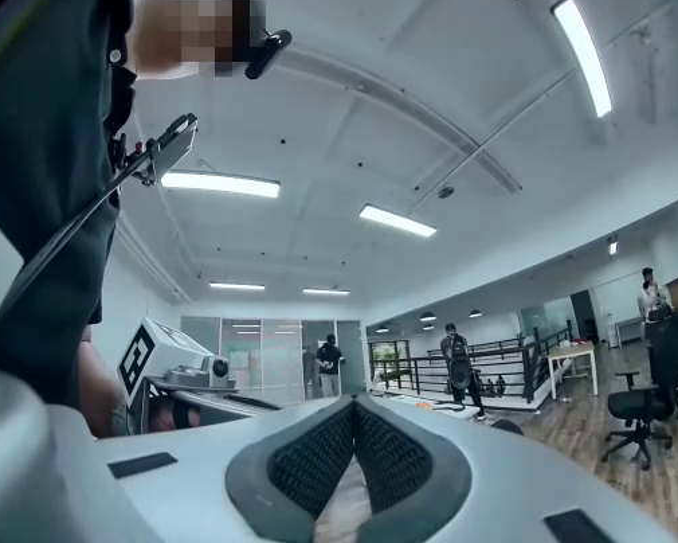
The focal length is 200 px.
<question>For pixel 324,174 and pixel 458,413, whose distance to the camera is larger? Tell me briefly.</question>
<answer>Of pixel 324,174 and pixel 458,413, the camera is farther from pixel 324,174.</answer>
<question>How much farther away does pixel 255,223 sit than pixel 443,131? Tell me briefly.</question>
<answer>The front-to-back separation from pixel 443,131 back to pixel 255,223 is 1.78 meters.</answer>
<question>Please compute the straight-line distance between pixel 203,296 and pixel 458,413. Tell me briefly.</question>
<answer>The vector from pixel 203,296 to pixel 458,413 has a length of 5.86 meters.</answer>
